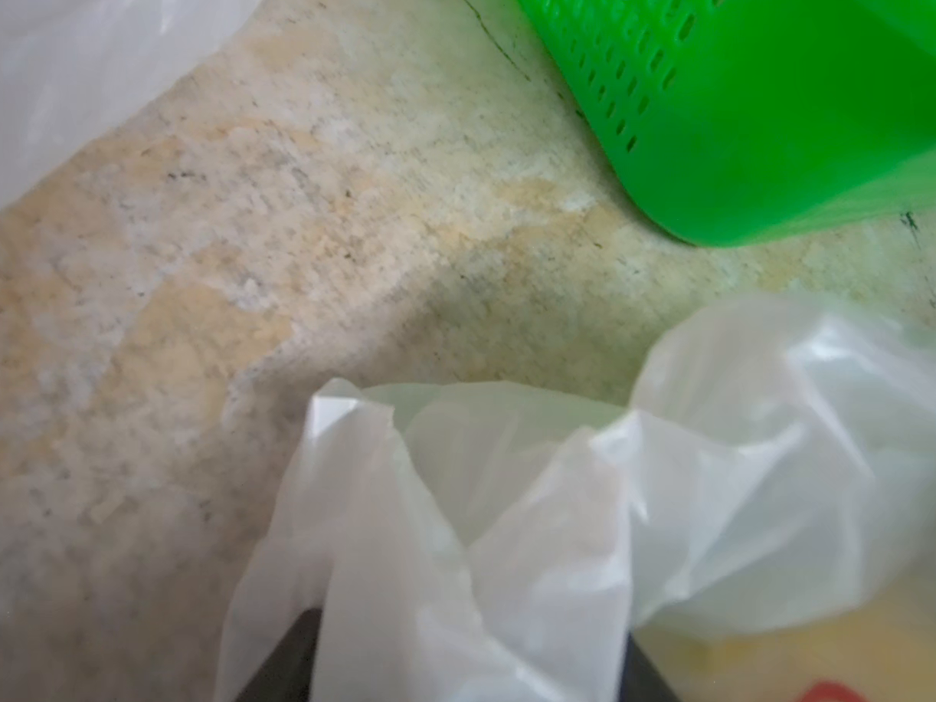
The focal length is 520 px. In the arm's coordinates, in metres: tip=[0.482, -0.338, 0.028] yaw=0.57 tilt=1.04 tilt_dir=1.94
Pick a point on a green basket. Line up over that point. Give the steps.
Green basket: at (804, 75)
Going straight down, the gripper lands at: (428, 638)
Offset right in the image ~ 0.067 m
Offset up in the image ~ 0.106 m
Image right, in the arm's axes = (cos(yaw), sin(yaw)) = (cos(0.57), sin(0.57)) = (0.842, 0.540)
Image up, in the arm's axes = (-sin(yaw), cos(yaw)) = (-0.540, 0.842)
Move = offset right * image right + offset up * image up = 0.067 * (0.842, 0.540) + 0.106 * (-0.540, 0.842) = (-0.001, 0.125) m
Goal = tip + move = (0.482, -0.338) + (-0.001, 0.125) = (0.481, -0.213) m
Length of the move = sqrt((-0.001)**2 + 0.125**2) = 0.125 m
Lined up to begin with (within 0.02 m)? 0.125 >= 0.02, so no
